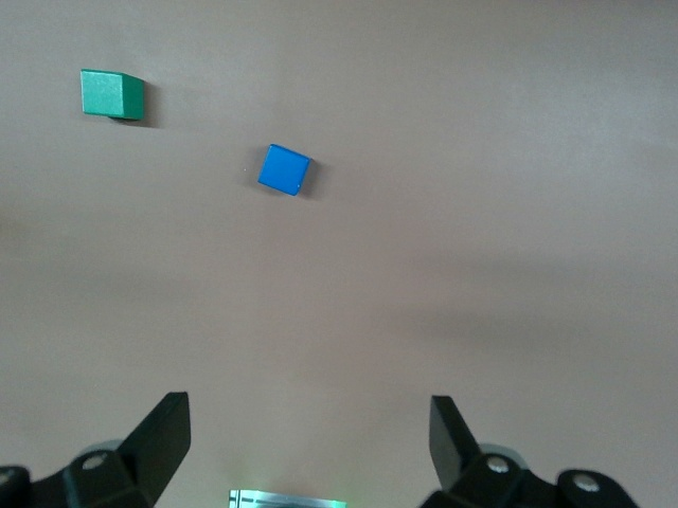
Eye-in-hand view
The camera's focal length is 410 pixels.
- the depth at pixel (x=564, y=393)? Answer in inches. Return JSON.
- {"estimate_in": 24.8}
- Quick check: how far is pixel (x=564, y=243) from pixel (x=262, y=336)? Answer in inches. Return JSON.
- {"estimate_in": 17.8}
- depth from camera for pixel (x=564, y=243)
Answer in inches. Return JSON.
- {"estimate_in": 22.5}
- Say the depth of pixel (x=293, y=119). Answer in inches. Return JSON.
- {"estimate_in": 21.0}
- Please report the distance between the lens and pixel (x=376, y=342). Answer in inches. Return JSON.
- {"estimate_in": 24.0}
- What's the camera's distance to pixel (x=568, y=105)? Answer in inches. Return JSON.
- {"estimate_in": 20.7}
